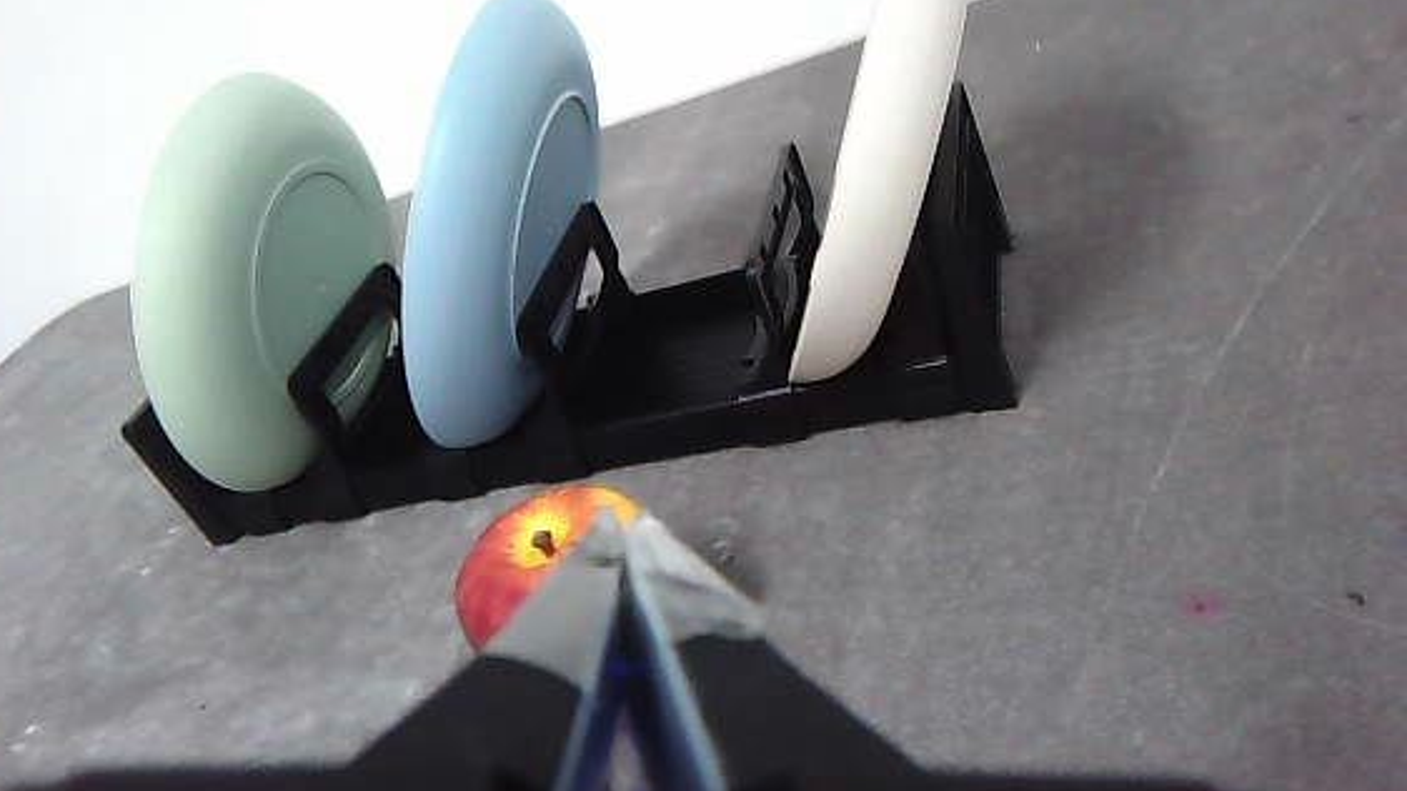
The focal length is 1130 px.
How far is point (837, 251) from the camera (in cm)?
36.1
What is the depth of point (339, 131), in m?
0.530
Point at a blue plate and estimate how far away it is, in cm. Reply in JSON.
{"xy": [514, 141], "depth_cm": 40.9}
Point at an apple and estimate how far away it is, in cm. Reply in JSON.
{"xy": [532, 536], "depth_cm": 35.9}
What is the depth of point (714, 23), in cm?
79.0
